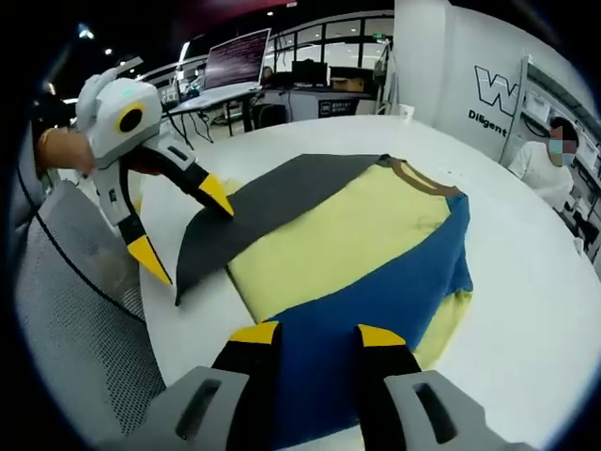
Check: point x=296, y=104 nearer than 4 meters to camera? Yep.
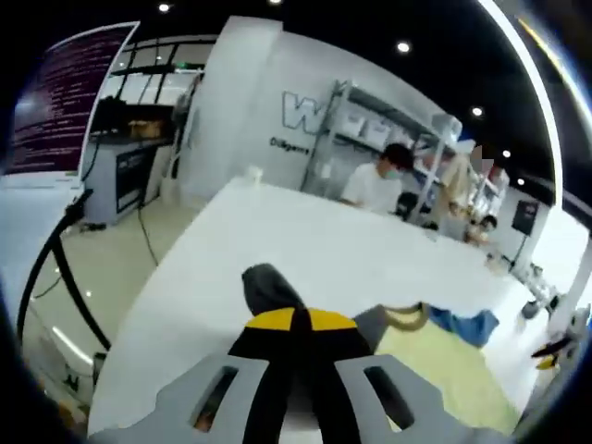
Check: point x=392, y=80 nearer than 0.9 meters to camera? Nope.
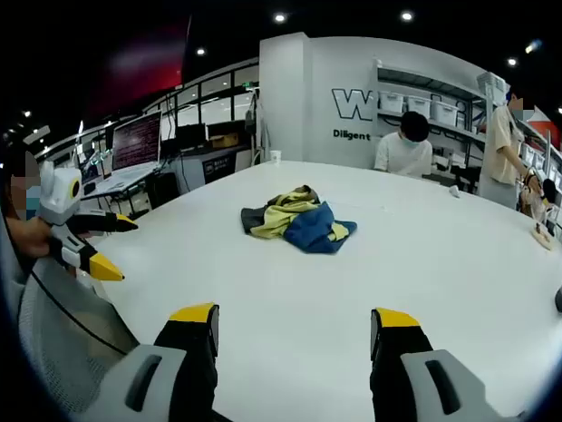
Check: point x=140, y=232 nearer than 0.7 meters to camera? Yep.
